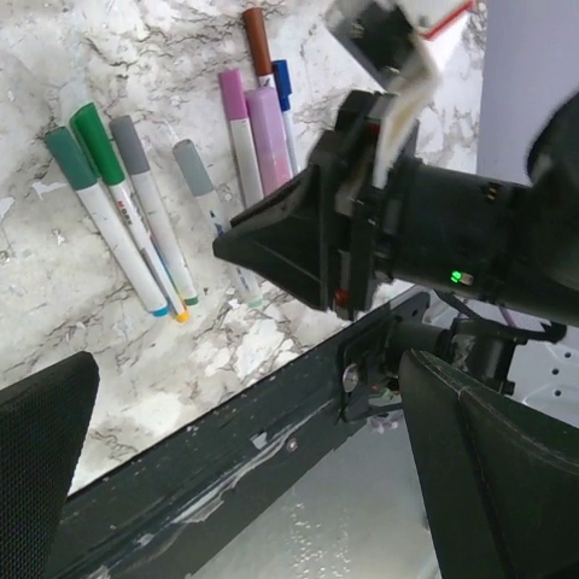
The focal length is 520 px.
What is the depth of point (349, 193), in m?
0.209
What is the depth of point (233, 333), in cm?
39.0
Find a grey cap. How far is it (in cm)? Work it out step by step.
Location: (123, 132)
Edge pixels: (118, 117), (140, 173)
Span in pixels = √((140 − 118)² + (173 − 117)²) = 60 px
True span ≈ 3.1 cm
Distance = focal length × true span ÷ span in pixels = 520 × 3.1 ÷ 60 = 26.9 cm
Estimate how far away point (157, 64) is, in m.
0.297
